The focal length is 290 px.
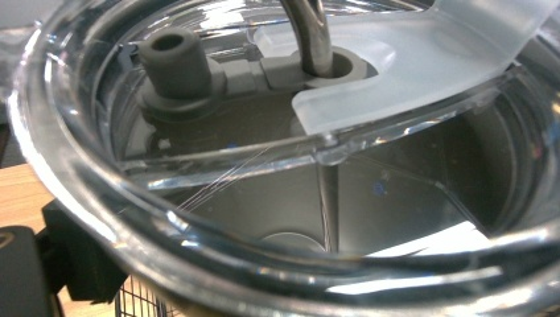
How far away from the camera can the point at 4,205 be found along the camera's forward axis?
0.936ft

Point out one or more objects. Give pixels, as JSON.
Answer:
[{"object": "clear lid", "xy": [254, 160]}]

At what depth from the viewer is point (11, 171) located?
309 millimetres

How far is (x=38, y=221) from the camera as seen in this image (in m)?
0.277

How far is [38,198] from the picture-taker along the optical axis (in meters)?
0.291

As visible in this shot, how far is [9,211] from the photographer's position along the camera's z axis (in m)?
0.281

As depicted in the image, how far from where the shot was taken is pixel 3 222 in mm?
274
